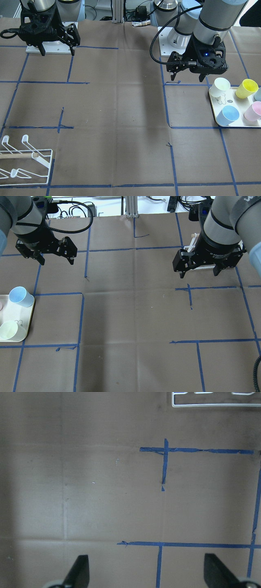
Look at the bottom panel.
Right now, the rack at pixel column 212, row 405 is 42.5 centimeters from the gripper tips.
